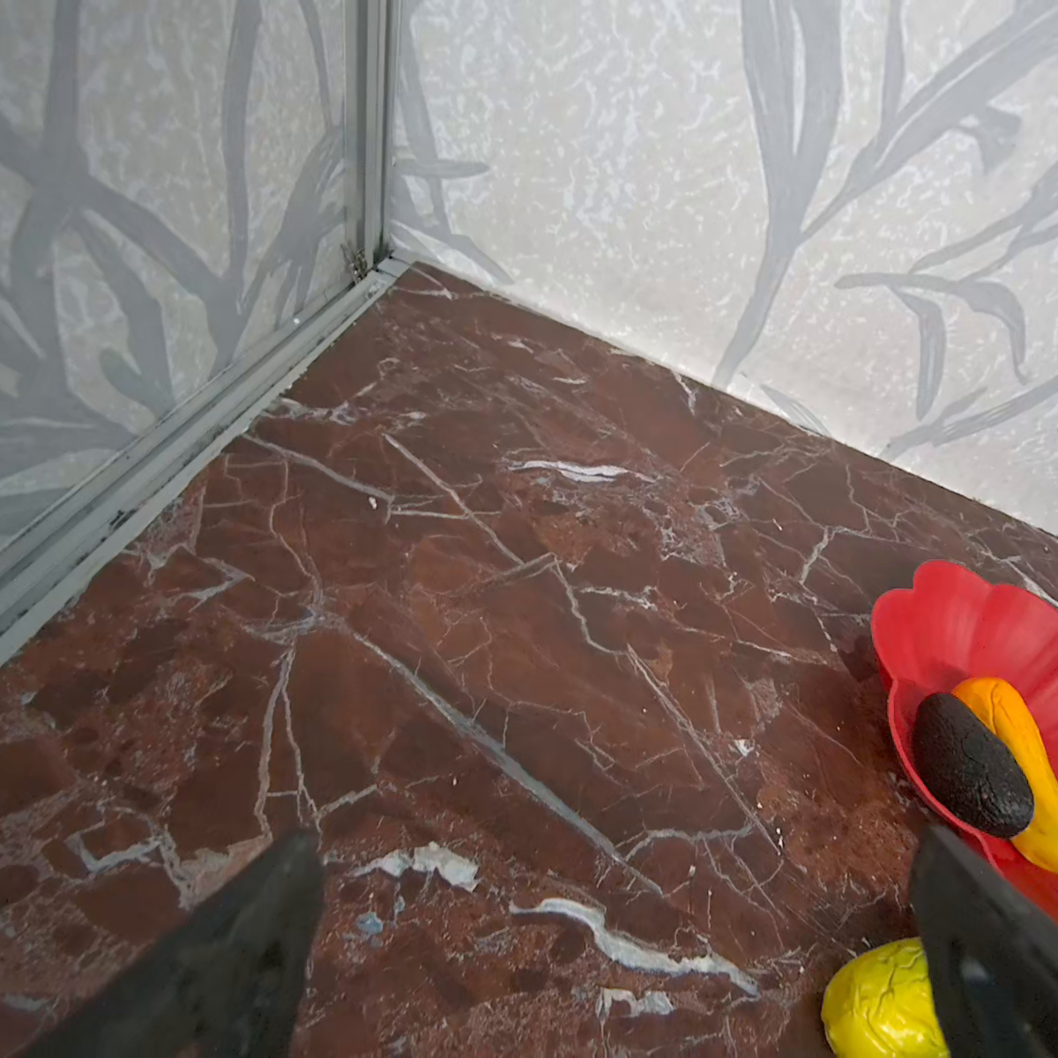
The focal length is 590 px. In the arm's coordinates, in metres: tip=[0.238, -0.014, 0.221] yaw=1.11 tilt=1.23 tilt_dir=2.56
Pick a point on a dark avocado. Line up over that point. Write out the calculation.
Dark avocado: pixel (972, 777)
Where the gripper would land: (439, 1023)
Offset right in the picture ≈ 0.283 m
Offset up in the picture ≈ 0.107 m
Picture right, in the arm's axes = (cos(yaw), sin(yaw)) = (cos(1.11), sin(1.11)) = (0.445, 0.896)
Picture up, in the arm's axes = (-sin(yaw), cos(yaw)) = (-0.896, 0.445)
Move = offset right · picture right + offset up · picture up = 0.283 · (0.445, 0.896) + 0.107 · (-0.896, 0.445) = (0.030, 0.301) m
Target = tip + move = (0.238, -0.014) + (0.030, 0.301) = (0.268, 0.287) m
Length of the move = √(0.030² + 0.301²) = 0.302 m
Lined up before the move (within 0.02 m)? 0.302 ≥ 0.02, so no
